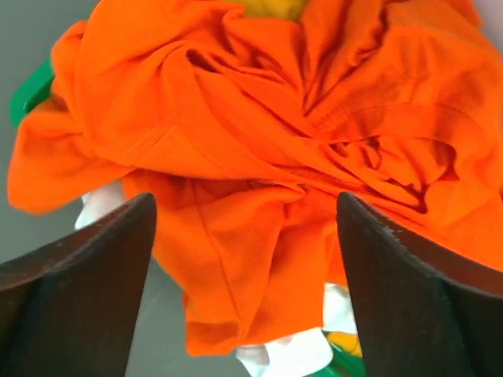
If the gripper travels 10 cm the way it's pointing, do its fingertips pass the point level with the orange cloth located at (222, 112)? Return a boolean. true
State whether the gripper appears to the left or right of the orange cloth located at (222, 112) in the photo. right
